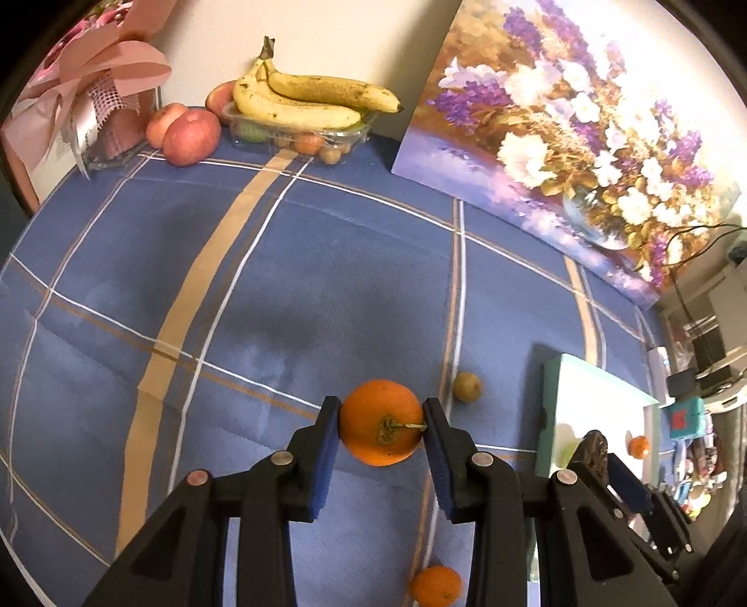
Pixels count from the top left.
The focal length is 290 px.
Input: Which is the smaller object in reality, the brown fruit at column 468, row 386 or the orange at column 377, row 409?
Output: The brown fruit.
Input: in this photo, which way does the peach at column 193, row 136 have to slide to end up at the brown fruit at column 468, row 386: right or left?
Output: Right.
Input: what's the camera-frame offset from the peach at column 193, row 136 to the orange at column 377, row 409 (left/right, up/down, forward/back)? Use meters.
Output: 0.211 metres to the right, 0.249 metres down and 0.119 metres back.
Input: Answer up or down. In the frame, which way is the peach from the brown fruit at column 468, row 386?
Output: Up.
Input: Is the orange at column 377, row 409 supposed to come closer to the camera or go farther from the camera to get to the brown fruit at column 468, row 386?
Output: Farther.
